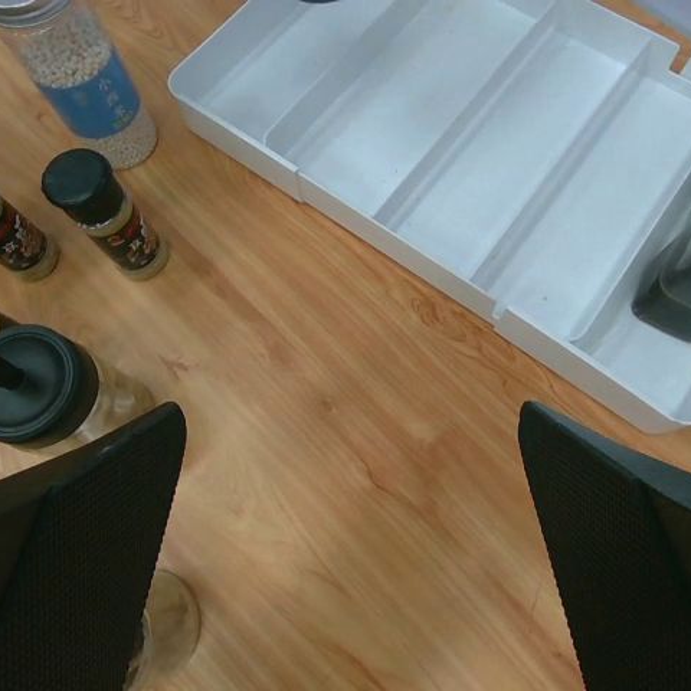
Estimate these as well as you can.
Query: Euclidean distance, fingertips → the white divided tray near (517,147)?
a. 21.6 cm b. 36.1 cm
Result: b
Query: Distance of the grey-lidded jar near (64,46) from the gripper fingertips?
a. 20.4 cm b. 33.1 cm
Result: b
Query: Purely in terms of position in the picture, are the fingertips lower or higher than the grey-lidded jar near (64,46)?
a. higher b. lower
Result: b
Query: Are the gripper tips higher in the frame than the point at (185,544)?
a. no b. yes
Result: b
